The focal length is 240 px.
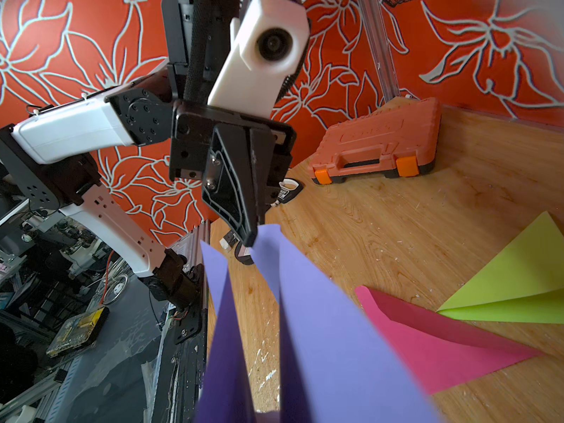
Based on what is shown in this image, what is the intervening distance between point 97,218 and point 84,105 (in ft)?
0.609

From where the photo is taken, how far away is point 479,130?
0.511 meters

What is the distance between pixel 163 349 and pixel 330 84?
2.691 feet

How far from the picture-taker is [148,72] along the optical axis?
600 millimetres

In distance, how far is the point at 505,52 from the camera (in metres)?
0.465

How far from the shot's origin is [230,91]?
0.177 meters

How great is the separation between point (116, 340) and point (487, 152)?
37.84 inches

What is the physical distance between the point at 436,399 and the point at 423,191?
0.317 meters

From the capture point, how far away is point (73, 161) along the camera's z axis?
344 millimetres

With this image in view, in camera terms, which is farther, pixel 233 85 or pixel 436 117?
pixel 436 117

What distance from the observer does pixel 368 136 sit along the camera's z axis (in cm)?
58.1

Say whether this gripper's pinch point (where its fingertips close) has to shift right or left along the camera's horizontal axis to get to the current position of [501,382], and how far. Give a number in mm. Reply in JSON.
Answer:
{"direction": "right", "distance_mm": 232}

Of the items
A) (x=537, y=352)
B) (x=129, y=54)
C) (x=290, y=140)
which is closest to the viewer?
(x=290, y=140)

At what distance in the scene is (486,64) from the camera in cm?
50.4

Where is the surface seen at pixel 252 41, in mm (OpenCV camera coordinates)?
(-19, -102, 149)

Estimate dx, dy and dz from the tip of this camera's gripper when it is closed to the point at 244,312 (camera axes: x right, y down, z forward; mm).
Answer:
(-71, 143, 389)

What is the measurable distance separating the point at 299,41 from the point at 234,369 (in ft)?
0.563

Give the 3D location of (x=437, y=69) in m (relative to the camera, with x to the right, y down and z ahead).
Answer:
(0.379, -0.328, 0.616)

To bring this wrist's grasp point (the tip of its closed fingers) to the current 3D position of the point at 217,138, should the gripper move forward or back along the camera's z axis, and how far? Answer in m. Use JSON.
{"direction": "forward", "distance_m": 0.080}

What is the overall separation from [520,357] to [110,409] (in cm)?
69.3

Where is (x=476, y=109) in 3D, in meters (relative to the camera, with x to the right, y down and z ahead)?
(0.437, -0.217, 0.577)

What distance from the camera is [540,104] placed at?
460 millimetres

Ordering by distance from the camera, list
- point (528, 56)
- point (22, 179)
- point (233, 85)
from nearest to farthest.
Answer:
point (233, 85)
point (22, 179)
point (528, 56)

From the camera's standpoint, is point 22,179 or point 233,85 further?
point 22,179

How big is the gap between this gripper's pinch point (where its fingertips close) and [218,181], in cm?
13.4

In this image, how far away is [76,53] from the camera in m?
0.538
